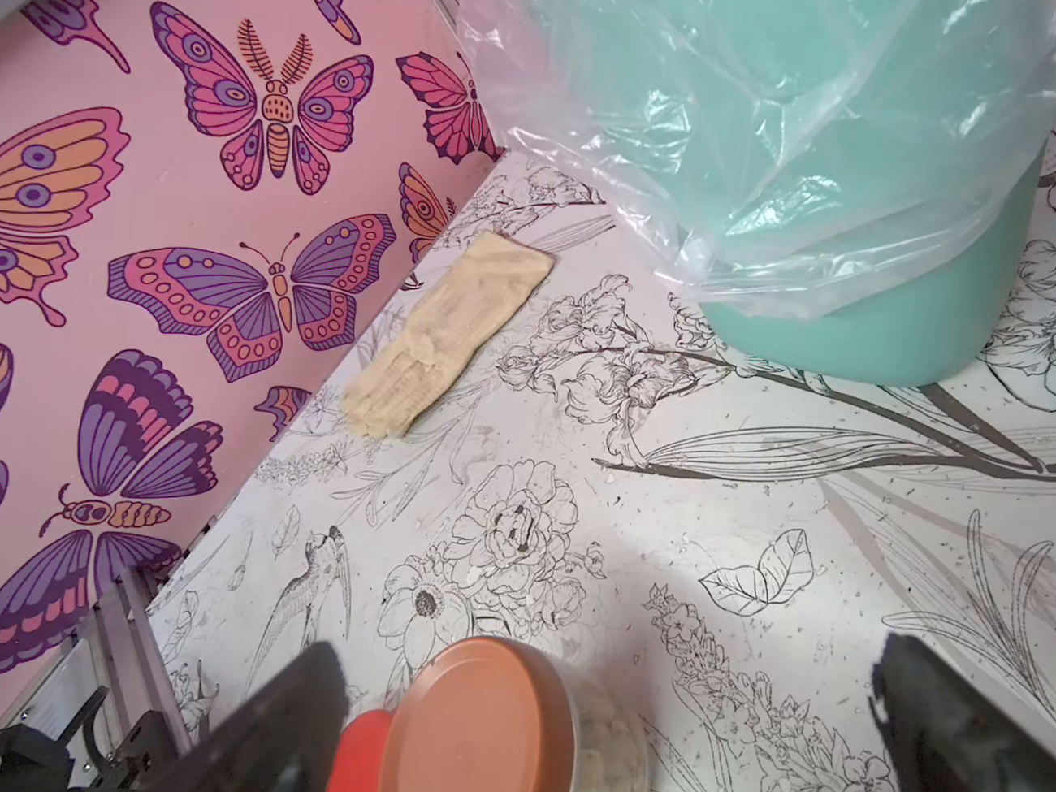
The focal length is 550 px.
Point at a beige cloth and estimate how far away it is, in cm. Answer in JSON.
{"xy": [446, 335], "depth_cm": 56.1}
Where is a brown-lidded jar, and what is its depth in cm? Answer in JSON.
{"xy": [495, 746], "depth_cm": 21.5}
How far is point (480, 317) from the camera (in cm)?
55.6
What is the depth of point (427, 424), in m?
0.513
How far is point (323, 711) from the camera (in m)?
0.090
